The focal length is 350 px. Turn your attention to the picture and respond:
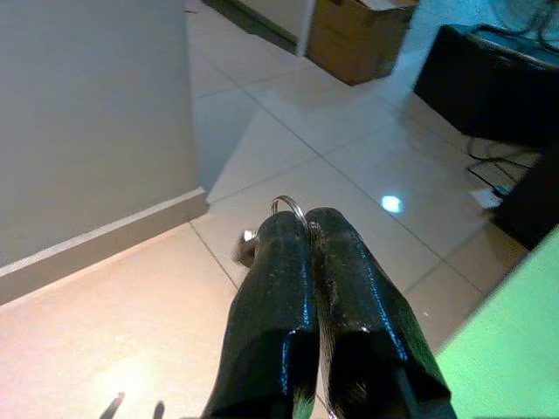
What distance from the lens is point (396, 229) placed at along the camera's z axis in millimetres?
1040

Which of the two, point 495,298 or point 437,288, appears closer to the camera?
point 495,298

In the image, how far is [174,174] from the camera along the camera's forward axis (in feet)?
2.876

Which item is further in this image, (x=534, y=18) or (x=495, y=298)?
(x=534, y=18)

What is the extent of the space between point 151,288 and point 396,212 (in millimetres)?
728

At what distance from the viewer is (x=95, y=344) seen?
770mm

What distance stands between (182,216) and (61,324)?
1.203ft

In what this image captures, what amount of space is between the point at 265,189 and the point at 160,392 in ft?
1.977

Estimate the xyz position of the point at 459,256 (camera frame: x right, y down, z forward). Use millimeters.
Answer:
(513, 136, 996)

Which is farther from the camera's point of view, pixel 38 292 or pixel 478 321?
pixel 38 292

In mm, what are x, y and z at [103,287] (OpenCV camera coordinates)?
(-418, 191, 850)

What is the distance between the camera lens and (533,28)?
4.103 ft

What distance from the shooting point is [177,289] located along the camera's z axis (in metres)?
0.862

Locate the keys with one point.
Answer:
(297, 209)

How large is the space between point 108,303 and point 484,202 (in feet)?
3.652

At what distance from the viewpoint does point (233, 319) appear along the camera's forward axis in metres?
0.069

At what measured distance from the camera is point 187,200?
0.934 metres

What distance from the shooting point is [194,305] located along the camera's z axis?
0.842 m
